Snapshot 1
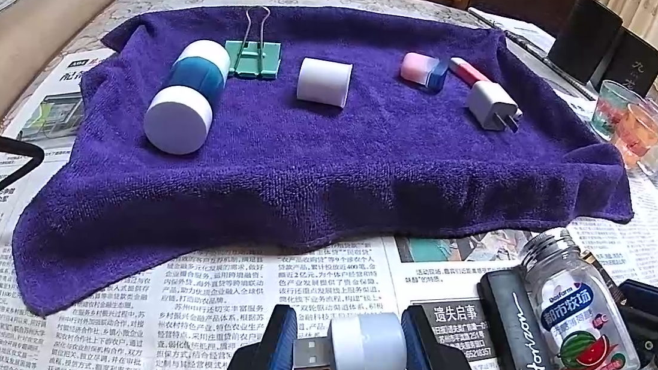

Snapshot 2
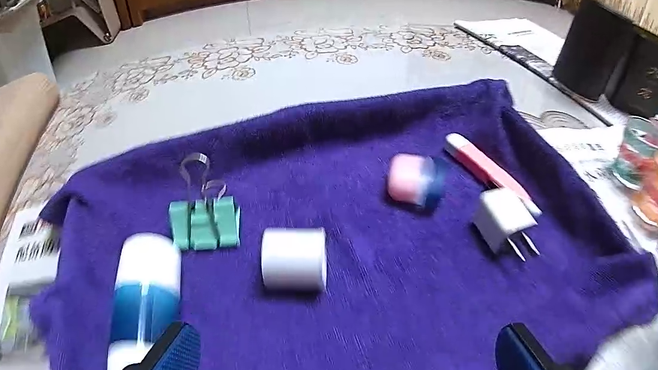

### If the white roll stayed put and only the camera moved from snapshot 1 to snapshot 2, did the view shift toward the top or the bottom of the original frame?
the top

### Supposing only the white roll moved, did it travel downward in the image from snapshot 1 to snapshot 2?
yes

